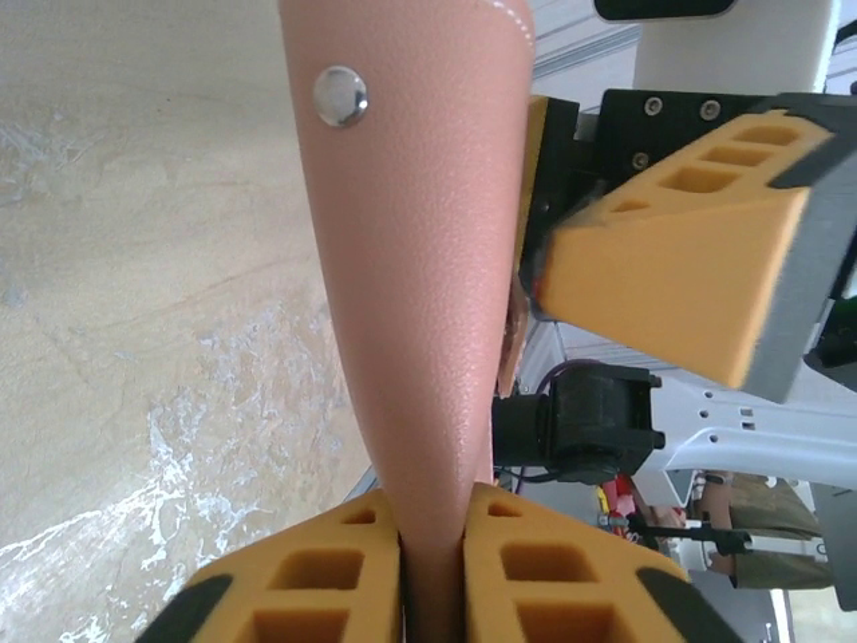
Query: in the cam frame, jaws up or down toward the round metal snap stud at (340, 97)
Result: up
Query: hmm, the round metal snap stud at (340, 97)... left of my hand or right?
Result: left
